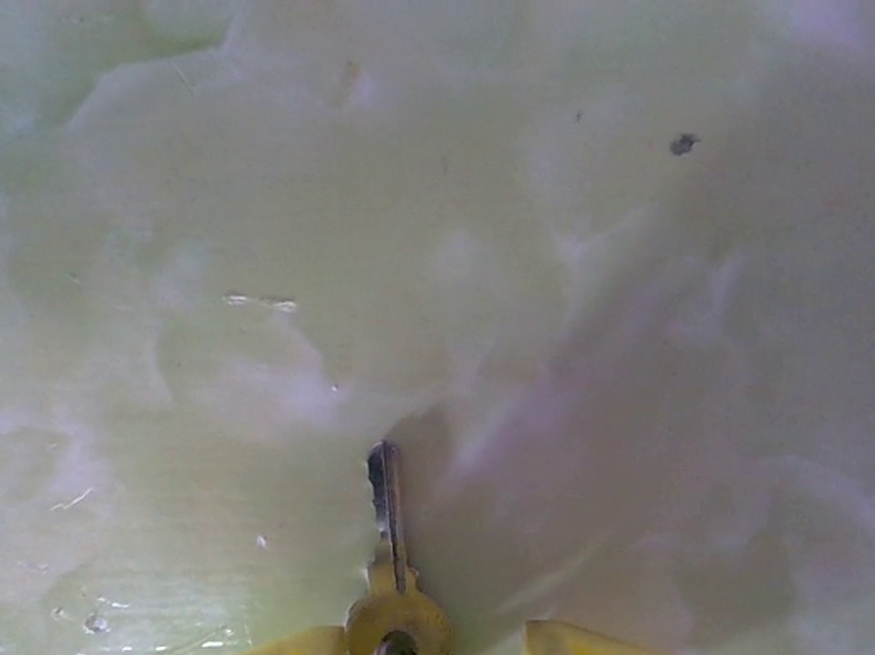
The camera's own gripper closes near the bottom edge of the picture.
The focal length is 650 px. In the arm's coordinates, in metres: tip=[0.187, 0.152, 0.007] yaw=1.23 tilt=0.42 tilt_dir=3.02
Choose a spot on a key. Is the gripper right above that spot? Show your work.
Key: at (398, 614)
Spot straight below the gripper: (436, 653)
Gap right in the picture: about -0.006 m
Gap up in the picture: about 0.007 m
Picture right, in the arm's axes = (cos(yaw), sin(yaw)) = (cos(1.23), sin(1.23)) = (0.334, 0.942)
Picture up, in the arm's axes = (-sin(yaw), cos(yaw)) = (-0.942, 0.334)
Move = gap right * picture right + gap up * picture up = -0.006 * (0.334, 0.942) + 0.007 * (-0.942, 0.334) = (-0.009, -0.003) m
Target = tip + move = (0.187, 0.152) + (-0.009, -0.003) = (0.178, 0.149) m
Length of the move = sqrt((-0.009)^2 + (-0.003)^2) = 0.009 m
Lined up (within 0.02 m)? 0.009 < 0.02, so yes
